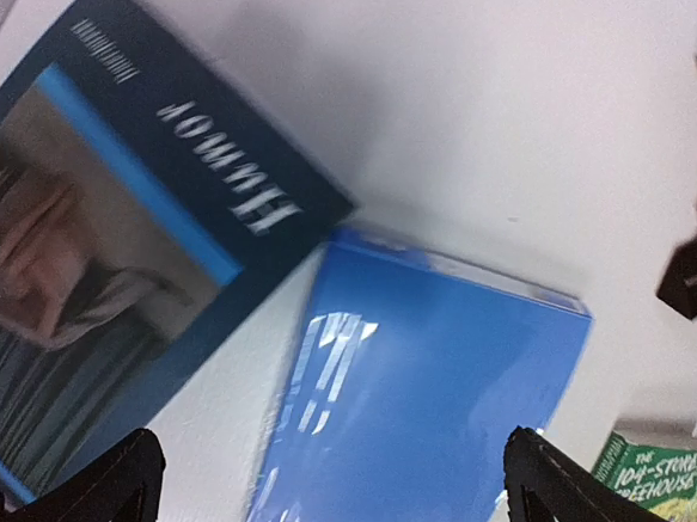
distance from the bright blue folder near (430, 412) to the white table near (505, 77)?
8 inches or so.
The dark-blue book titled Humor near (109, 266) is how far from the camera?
It's 6 inches away.
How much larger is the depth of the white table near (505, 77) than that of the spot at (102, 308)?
About 2 inches further away.
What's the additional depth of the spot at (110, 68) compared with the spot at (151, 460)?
By about 2 inches.
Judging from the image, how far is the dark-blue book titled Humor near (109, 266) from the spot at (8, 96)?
Estimated: 4 inches.
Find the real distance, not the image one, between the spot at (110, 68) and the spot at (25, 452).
Estimated: 8 inches.
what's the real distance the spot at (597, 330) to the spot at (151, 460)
I get 10 inches.
